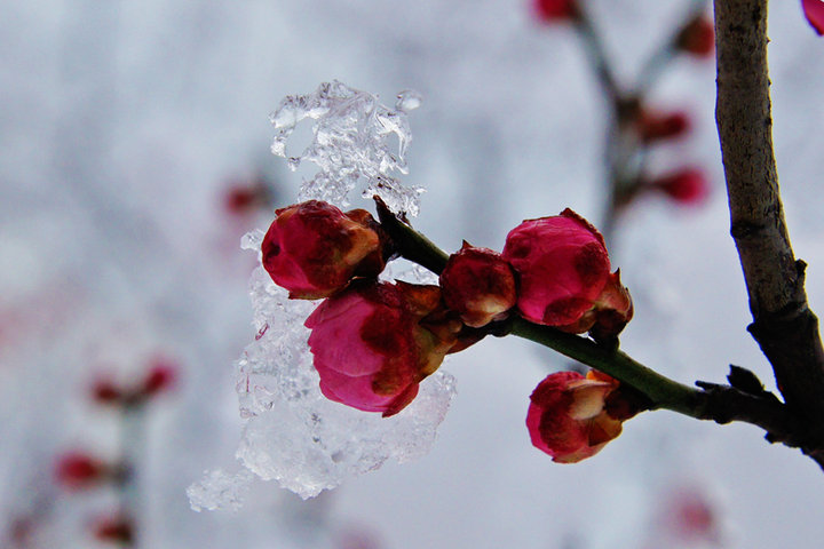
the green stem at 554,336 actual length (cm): 3
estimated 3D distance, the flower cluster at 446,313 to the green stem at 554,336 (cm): 1
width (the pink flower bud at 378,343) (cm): 1
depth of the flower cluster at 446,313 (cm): 7
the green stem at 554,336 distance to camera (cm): 7
